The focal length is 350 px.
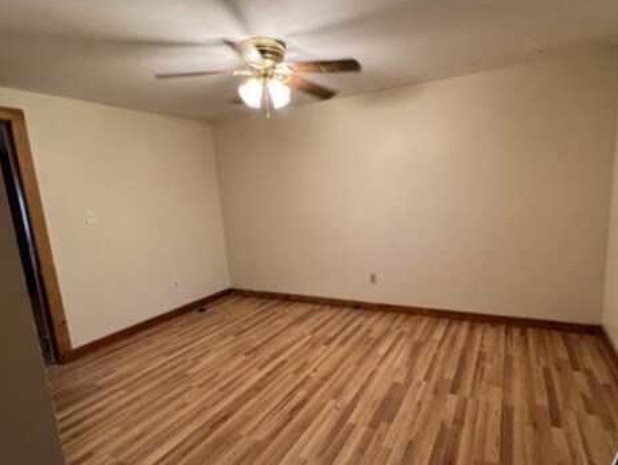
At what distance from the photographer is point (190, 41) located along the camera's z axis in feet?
7.26

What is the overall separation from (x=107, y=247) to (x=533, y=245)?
13.1 ft

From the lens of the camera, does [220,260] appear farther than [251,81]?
Yes

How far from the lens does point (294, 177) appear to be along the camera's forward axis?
165 inches

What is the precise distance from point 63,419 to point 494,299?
11.4ft

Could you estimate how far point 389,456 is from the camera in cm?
172

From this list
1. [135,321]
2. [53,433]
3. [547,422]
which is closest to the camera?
[53,433]

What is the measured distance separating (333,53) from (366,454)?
2482mm

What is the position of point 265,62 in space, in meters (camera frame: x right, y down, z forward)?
(-0.25, -1.03, 2.25)

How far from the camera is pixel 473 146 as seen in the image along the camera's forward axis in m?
3.11

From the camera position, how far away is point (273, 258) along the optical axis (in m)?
4.54

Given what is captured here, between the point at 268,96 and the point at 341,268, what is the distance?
222cm

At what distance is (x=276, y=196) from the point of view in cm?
437

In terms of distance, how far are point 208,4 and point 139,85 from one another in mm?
1567

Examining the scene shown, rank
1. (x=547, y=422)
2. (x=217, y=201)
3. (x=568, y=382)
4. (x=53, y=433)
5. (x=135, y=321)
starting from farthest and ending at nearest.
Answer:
(x=217, y=201)
(x=135, y=321)
(x=568, y=382)
(x=547, y=422)
(x=53, y=433)

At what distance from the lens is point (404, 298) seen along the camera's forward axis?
3666 mm

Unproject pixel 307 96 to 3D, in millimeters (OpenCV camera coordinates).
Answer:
(8, -1354, 3624)

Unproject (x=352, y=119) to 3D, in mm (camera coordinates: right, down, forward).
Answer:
(470, -1171, 3713)

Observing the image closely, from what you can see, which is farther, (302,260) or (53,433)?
(302,260)

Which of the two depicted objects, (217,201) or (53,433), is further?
(217,201)

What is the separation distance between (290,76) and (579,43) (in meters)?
2.07

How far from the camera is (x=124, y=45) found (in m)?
2.26

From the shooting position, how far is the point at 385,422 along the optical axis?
1981mm
